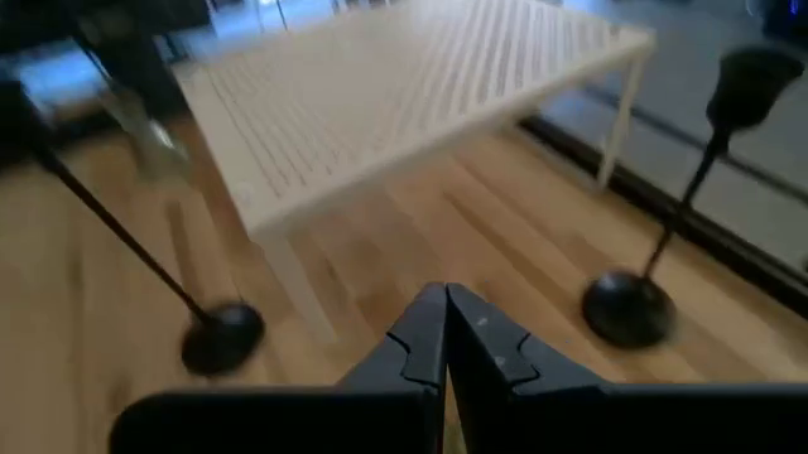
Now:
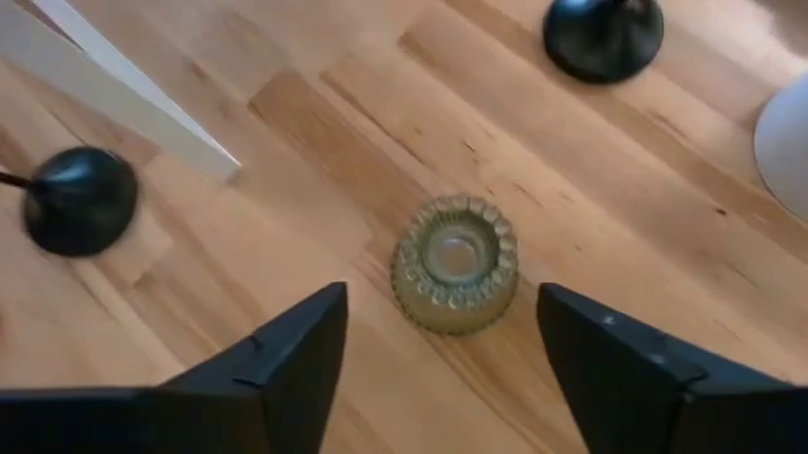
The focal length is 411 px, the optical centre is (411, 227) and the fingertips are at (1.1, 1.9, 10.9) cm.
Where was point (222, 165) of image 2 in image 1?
[325, 336]
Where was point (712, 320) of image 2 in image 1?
out of view
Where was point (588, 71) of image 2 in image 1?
[614, 337]
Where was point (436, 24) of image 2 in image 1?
[504, 281]
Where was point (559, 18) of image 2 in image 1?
[595, 295]
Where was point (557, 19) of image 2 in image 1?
[593, 296]
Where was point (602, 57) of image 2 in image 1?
[626, 328]
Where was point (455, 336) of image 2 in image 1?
out of view
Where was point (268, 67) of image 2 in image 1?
[379, 281]
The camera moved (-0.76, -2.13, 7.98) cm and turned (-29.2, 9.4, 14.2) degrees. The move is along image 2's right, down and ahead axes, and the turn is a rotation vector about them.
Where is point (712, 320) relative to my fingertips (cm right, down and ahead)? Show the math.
In image 1: out of view, so can't triangulate
Estimated depth ≈ 21.0 cm
Right of the camera ≈ 15.6 cm
Down from the camera ≈ 4.9 cm
From the fingertips = (right, down, depth) − fingertips = (15.6, 4.9, 21.0) − (1.1, 1.9, 10.9) = (14.5, 3.0, 10.1) cm
Between the fingers? no
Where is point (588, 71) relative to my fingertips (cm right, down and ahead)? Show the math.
In image 1: (614, 337)
Lens distortion: small
Without the rotation = (614, 337) rotated by (29.2, -9.4, -14.2) degrees = (533, 81)
Parallax in x = 533 − 588 = -55 px
Pixels from centre = 533 − 411 = 122 px
Depth = (focal length × move right − pixels from centre × move ahead) ÷ parallax = (411 × (-0.76) − 122 × 7.98) ÷ (-55) = (-312.36 − 973.56) ÷ (-55) = -1285.92 ÷ (-55) = 23.4 cm
Right of the camera = (x − centre x) × depth ÷ focal length = (588 − 411) × 23.4 ÷ 411 = 10.1 cm
Down from the camera = (y − centre y) × depth ÷ focal length = (71 − 227) × 23.4 ÷ 411 = -8.9 cm
From the fingertips = (right, down, depth) − fingertips = (10.1, -8.9, 23.4) − (1.1, 1.9, 10.9) = (9.0, -10.8, 12.5) cm
Between the fingers? no
